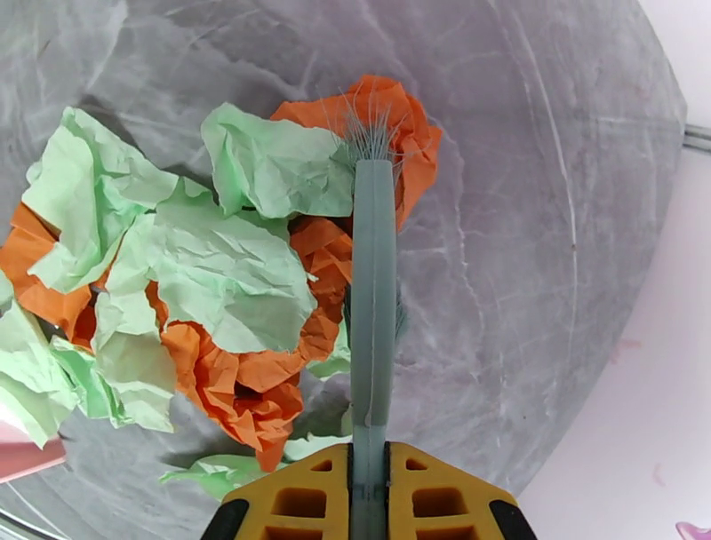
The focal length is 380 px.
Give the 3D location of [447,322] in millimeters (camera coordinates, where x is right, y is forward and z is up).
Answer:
(51, 232, -32)

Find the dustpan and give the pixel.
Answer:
[23, 448]

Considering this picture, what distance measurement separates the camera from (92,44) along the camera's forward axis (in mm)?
102

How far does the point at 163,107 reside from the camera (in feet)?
0.425

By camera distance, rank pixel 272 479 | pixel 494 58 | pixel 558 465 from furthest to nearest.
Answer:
pixel 558 465
pixel 494 58
pixel 272 479

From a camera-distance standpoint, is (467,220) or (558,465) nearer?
(467,220)

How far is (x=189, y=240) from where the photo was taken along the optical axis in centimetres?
12.0

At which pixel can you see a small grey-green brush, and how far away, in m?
[374, 293], 0.078 m

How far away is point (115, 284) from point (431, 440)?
0.244m

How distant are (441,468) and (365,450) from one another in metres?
0.018

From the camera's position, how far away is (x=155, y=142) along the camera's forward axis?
0.437ft

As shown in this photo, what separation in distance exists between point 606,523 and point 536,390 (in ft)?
0.956

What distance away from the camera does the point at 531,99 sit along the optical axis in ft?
0.675

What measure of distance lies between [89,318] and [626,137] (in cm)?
41.8

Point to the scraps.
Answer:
[222,284]

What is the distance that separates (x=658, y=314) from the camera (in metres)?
0.389

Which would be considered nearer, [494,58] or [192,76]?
[192,76]

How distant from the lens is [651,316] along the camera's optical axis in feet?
1.305

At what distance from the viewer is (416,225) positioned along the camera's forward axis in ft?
0.653

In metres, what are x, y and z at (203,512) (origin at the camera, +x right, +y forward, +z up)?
(-0.116, 0.205, -0.173)
